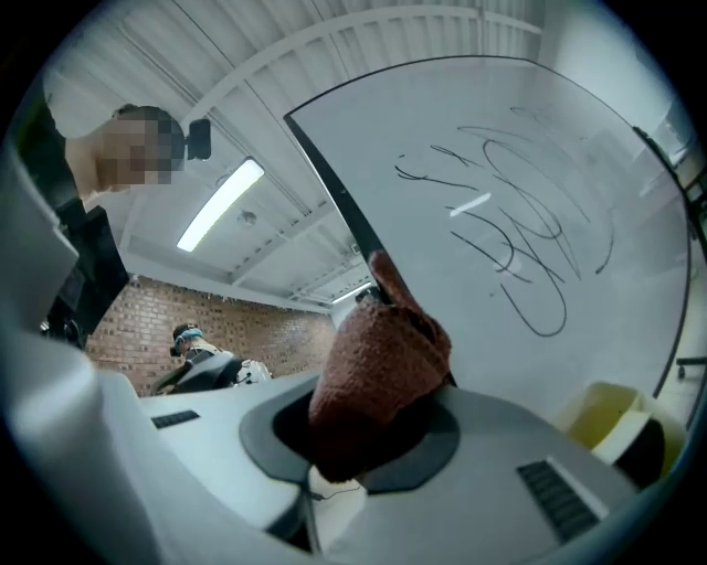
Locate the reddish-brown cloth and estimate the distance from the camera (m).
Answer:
(381, 359), 0.071 m

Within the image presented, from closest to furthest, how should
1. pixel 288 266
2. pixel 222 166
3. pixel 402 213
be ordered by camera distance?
pixel 402 213 < pixel 222 166 < pixel 288 266

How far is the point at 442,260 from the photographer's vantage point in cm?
12.5

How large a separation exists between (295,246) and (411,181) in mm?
2619

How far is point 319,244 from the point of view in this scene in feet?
9.093

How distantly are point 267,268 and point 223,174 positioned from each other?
174.5 centimetres

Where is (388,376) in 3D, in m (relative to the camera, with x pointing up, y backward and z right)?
(-0.045, -0.071, 0.017)

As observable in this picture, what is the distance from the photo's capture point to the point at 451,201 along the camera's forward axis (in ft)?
0.438

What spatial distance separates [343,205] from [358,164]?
6.5 centimetres

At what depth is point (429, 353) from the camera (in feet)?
0.240

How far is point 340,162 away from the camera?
0.188 meters

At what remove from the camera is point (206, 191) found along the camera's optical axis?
1.210m

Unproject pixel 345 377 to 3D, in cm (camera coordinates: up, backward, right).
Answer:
(-4.5, -7.1, -0.3)

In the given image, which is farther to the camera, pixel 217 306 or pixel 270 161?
pixel 217 306

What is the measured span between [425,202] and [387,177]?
0.054m

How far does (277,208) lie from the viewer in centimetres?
181.9

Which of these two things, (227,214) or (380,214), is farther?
(227,214)

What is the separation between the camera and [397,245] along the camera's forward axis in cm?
14.0
